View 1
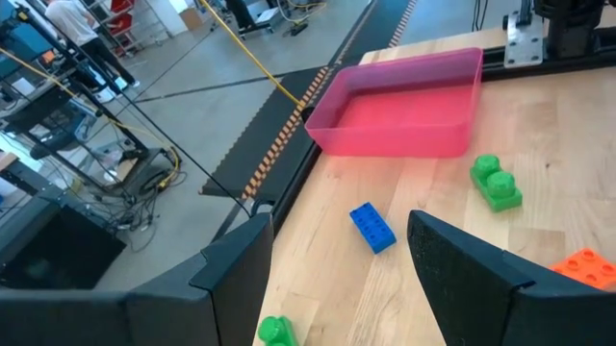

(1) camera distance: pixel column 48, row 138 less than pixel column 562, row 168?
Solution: Nope.
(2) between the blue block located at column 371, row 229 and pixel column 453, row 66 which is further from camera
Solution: Pixel column 453, row 66.
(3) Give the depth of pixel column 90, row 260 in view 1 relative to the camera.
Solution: 1.99 m.
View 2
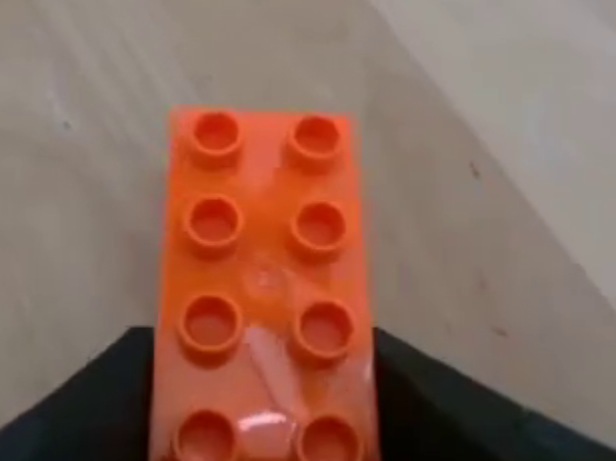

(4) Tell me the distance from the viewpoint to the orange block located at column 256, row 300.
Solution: 0.09 m.
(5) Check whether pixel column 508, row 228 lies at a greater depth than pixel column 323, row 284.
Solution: Yep.
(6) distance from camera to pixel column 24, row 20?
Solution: 0.12 m.
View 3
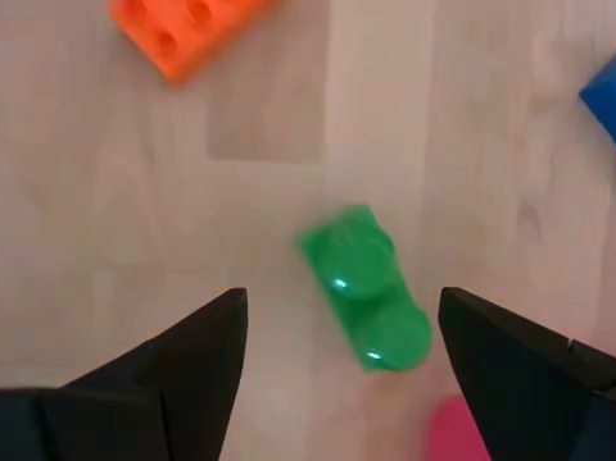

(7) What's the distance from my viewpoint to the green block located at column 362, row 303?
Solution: 0.15 m.
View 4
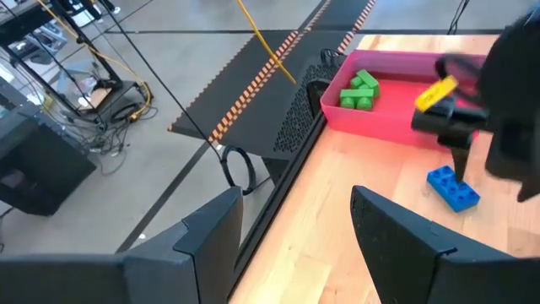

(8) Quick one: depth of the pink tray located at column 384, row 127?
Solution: 0.46 m.
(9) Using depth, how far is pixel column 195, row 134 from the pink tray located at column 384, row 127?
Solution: 1.75 m.
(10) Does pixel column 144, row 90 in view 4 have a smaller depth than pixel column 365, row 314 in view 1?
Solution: Nope.
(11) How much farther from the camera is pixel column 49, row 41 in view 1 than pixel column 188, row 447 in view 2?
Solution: 1.96 m.
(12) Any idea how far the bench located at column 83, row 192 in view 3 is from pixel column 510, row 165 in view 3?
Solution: 0.18 m.
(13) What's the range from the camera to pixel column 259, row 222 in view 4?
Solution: 0.43 m.
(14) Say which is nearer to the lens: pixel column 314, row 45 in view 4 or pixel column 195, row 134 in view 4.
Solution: Pixel column 195, row 134 in view 4.
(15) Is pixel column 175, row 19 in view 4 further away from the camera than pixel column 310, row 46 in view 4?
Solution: Yep.
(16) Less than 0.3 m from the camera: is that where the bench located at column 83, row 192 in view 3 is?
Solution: Yep.
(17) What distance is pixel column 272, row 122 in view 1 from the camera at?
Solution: 2.49 m.
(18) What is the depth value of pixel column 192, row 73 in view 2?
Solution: 0.12 m.
